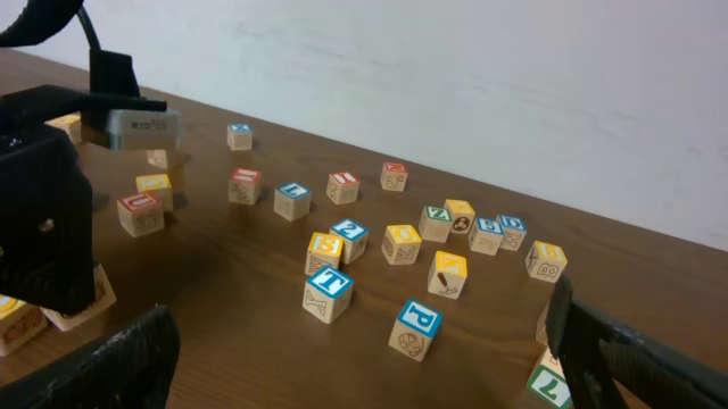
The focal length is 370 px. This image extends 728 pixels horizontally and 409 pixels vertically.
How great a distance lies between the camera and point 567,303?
0.287 ft

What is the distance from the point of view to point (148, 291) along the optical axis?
302 mm

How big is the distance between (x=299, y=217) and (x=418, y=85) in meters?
0.292

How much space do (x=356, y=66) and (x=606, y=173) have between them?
41.8 centimetres

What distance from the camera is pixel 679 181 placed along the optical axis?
1.751 ft

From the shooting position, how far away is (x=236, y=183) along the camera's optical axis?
0.419 m

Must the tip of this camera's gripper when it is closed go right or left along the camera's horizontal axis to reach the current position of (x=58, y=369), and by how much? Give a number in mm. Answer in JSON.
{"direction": "left", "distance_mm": 52}

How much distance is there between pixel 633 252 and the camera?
50.3 centimetres

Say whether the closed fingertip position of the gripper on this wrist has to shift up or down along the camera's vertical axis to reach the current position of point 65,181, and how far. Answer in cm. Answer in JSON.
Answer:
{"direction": "up", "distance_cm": 4.5}

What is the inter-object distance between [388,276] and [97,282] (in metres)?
0.242

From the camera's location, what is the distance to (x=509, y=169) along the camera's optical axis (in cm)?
59.3

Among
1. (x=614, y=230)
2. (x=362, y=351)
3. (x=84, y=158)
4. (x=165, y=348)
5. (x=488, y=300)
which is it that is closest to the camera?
(x=165, y=348)

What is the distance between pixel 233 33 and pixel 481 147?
45.1 cm

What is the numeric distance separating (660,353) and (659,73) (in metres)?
0.573

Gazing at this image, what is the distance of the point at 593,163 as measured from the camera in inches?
21.80

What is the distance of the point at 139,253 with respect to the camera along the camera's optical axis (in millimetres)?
336

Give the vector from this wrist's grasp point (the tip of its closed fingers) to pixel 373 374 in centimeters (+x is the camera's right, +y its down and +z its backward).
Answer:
(1.0, 9.3, -18.0)

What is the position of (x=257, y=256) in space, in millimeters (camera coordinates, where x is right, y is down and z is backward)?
(-101, 52, -361)

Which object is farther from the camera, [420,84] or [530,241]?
[420,84]

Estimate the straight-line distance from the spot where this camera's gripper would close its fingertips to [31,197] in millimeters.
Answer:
161

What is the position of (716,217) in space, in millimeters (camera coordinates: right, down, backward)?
(529, 22, -544)

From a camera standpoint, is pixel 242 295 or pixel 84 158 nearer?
pixel 242 295

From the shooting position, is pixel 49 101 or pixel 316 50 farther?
pixel 316 50

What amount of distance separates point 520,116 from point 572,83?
0.258 feet

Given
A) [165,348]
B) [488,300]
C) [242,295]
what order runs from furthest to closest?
[488,300]
[242,295]
[165,348]

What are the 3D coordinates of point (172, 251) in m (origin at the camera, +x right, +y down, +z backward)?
(-0.176, 0.046, -0.344)

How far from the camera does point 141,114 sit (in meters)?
0.203
